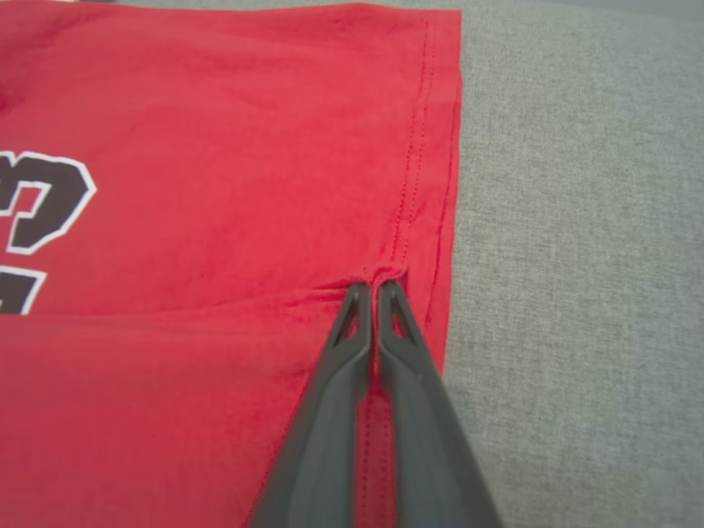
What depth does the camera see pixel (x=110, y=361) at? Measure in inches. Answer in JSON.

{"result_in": 4.7}

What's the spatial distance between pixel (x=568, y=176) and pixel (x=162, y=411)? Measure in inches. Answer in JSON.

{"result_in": 6.9}

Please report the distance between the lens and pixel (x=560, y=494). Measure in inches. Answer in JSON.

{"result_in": 4.3}

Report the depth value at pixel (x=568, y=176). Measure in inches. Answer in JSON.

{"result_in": 5.9}

